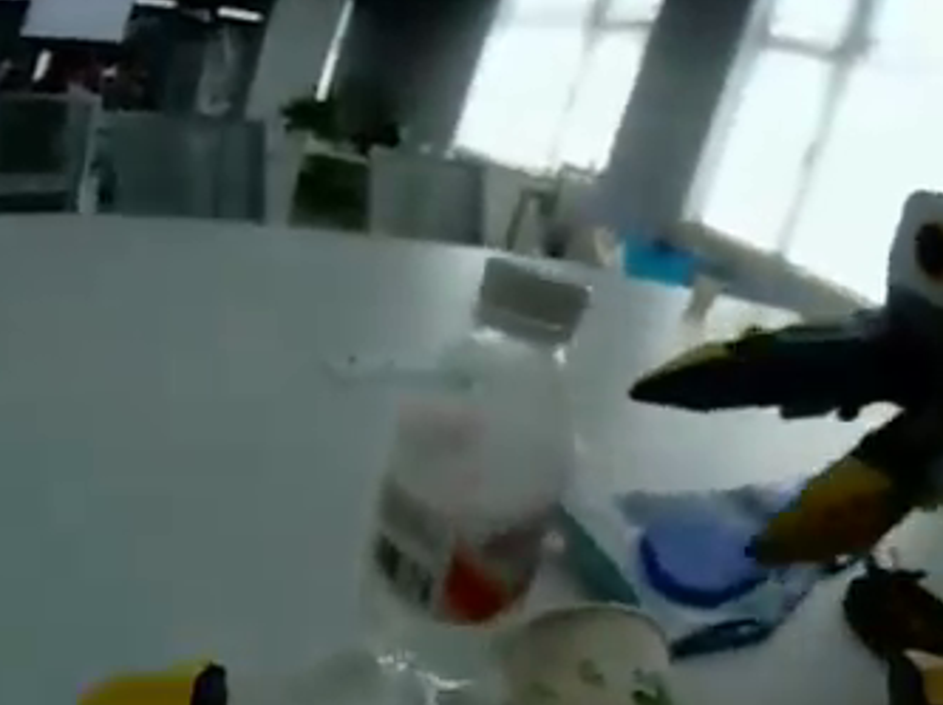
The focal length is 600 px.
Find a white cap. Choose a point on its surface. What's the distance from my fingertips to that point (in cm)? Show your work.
Where the fingertips would meet: pixel (528, 646), depth ≈ 12.4 cm
White cap: pixel (525, 301), depth ≈ 16.8 cm
Ahead = object depth - fingertip depth = 16.8 - 12.4 = 4.4 cm
Right of the fingertips ≈ -0.2 cm
Down from the fingertips ≈ -8.2 cm
Total distance = √(ahead² + right² + down²) = √(4.4² + (-0.2)² + (-8.2)²) = 9.3 cm
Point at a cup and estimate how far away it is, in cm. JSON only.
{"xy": [593, 697], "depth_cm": 18.2}
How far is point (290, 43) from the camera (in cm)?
431.7
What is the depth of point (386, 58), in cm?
479.2
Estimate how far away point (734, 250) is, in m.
2.76
